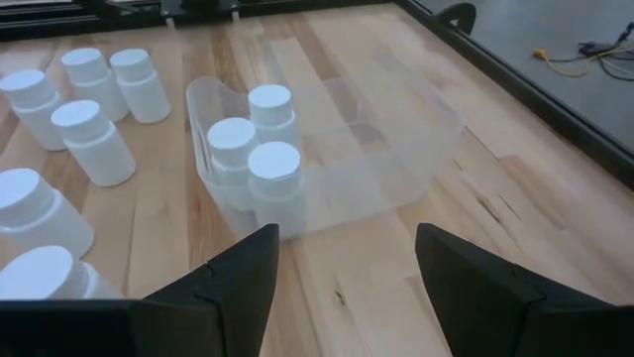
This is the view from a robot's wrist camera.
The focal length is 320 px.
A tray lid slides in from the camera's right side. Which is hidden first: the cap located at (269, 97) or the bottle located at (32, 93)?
the cap
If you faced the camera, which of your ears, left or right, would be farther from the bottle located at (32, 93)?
left
